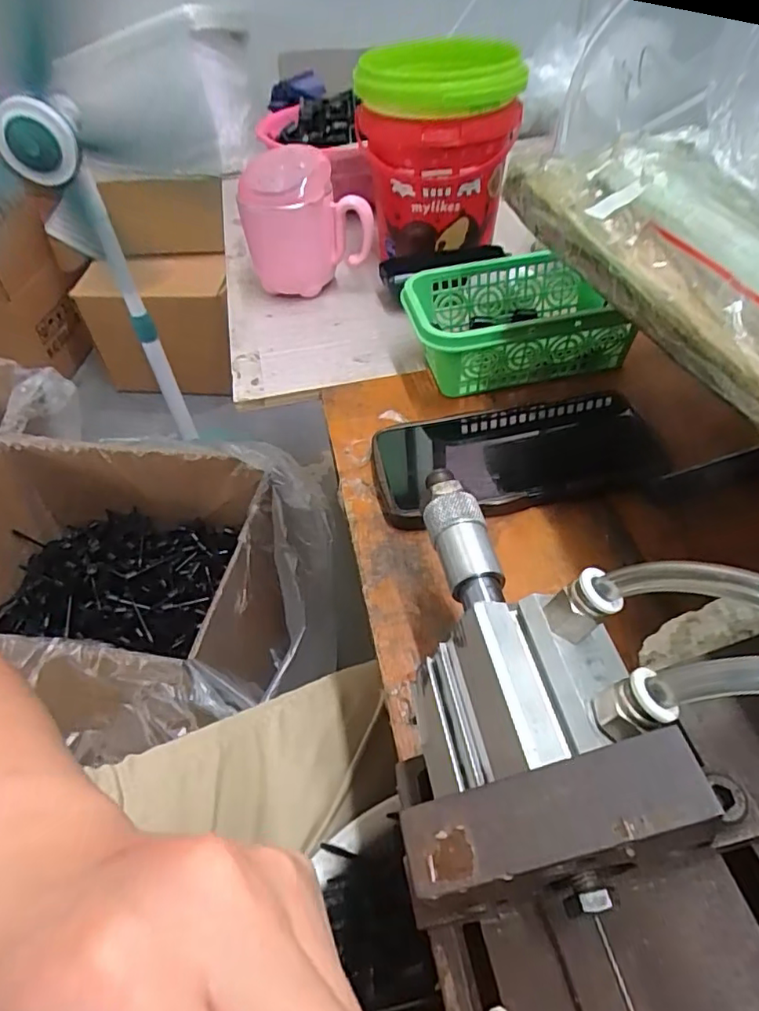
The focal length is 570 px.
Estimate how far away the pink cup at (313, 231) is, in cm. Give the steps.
Edges: (305, 145), (305, 298)
Actual size ≈ 13.3 cm
Size in pixels = 298 - 145 = 153 px
Distance from the camera = focal length × actual size / size in pixels = 570 × 13.3 / 153 = 49.5 cm
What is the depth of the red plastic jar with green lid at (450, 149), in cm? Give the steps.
Edges: (436, 37), (436, 252)
Actual size ≈ 18.4 cm
Size in pixels = 252 - 37 = 215 px
Distance from the camera = focal length × actual size / size in pixels = 570 × 18.4 / 215 = 48.8 cm
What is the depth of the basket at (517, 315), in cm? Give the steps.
Edges: (424, 359), (632, 323)
Actual size ≈ 14.9 cm
Size in pixels = √((632 - 424)² + (359 - 323)²) = 211 px
Distance from the camera = focal length × actual size / size in pixels = 570 × 14.9 / 211 = 40.3 cm
